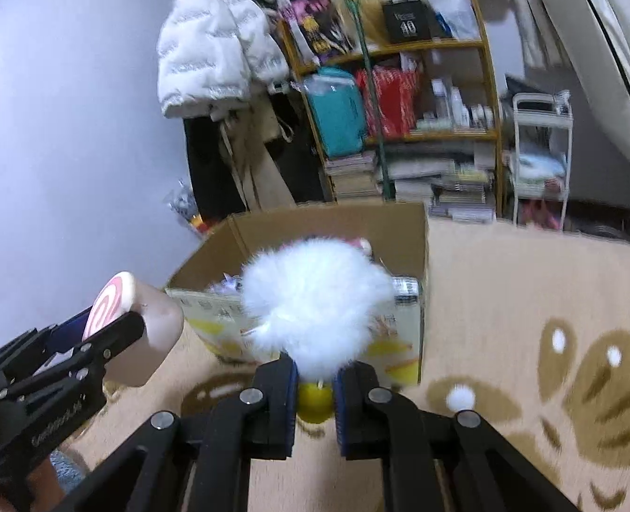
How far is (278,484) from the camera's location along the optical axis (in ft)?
0.625

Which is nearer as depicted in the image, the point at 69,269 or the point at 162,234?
the point at 69,269

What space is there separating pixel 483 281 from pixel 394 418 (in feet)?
1.035

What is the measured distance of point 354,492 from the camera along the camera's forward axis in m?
0.172

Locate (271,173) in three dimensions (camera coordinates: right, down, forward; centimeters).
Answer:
(-17.6, -33.3, 113.6)

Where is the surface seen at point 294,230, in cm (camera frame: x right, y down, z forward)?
(-2.4, -3.0, 34.9)

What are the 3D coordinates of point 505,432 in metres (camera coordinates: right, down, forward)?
(0.159, 0.145, 0.169)

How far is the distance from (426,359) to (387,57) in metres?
0.975

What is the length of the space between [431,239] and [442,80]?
788 mm

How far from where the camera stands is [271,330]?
9.9cm

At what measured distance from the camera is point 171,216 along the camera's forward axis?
1194 millimetres

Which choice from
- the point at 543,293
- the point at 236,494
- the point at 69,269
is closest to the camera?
the point at 236,494

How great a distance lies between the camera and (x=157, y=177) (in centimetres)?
110.8

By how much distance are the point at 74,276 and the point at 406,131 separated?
1.376m

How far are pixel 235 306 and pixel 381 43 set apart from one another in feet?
3.348

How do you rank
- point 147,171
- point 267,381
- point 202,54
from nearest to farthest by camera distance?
point 267,381, point 202,54, point 147,171

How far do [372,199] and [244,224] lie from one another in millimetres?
839

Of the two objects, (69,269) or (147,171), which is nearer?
(69,269)

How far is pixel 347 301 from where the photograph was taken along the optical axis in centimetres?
10.0

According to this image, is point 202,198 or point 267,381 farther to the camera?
point 202,198

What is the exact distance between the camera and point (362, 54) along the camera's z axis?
2.656 ft

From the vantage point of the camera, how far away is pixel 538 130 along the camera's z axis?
29.37 inches

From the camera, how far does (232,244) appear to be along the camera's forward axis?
1.215ft
